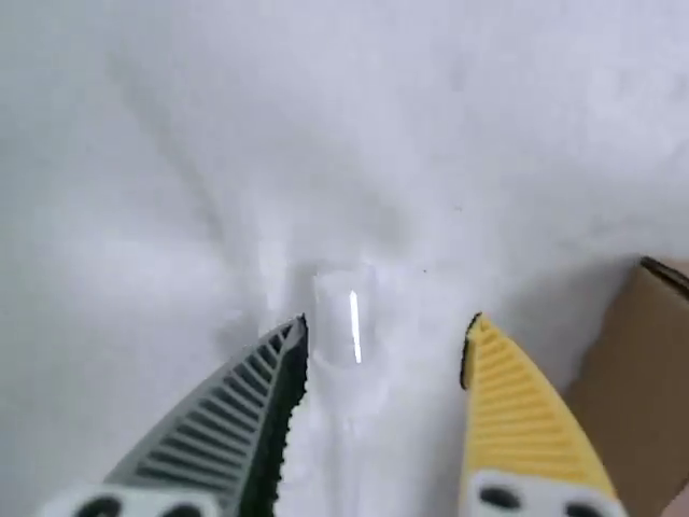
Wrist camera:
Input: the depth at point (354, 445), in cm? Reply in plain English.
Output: Point (354, 445) has a depth from the camera of 17.6 centimetres.
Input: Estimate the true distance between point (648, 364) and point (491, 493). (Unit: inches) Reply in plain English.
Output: The direct distance between point (648, 364) and point (491, 493) works out to 3.3 inches.
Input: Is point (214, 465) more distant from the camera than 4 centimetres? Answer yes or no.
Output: yes
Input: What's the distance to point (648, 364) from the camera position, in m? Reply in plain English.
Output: From the viewpoint of this photo, point (648, 364) is 0.133 metres away.
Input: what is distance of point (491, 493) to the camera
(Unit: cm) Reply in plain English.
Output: Looking through the camera, point (491, 493) is about 7.7 centimetres away.
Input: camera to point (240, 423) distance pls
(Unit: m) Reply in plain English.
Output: Seen from the camera, point (240, 423) lies at a depth of 0.095 metres.
